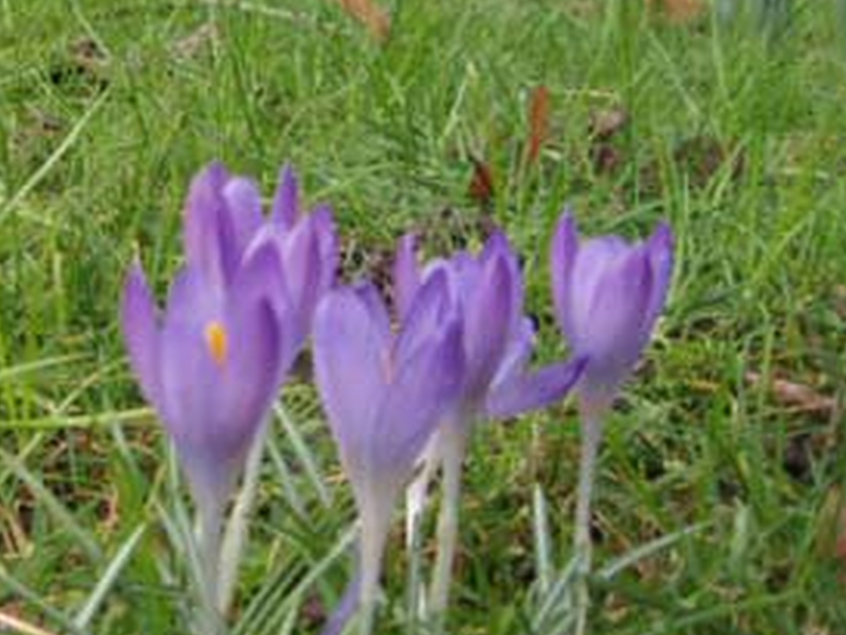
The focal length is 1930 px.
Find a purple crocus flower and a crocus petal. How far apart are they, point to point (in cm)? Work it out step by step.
Purple crocus flower: at (379, 419), depth: about 39.9 cm
Crocus petal: at (218, 394), depth: about 38.5 cm
Gap in the image plane: about 3.4 cm
Depth gap = 39.9 - 38.5 = 1.4 cm
Distance = sqrt(gap in the image plane^2 + depth gap^2) = sqrt(3.4^2 + 1.4^2) = 3.7 cm
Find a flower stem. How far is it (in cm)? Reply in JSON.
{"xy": [587, 515], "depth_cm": 45.3}
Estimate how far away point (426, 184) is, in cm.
81.2
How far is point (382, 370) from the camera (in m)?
0.40
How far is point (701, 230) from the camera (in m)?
0.76
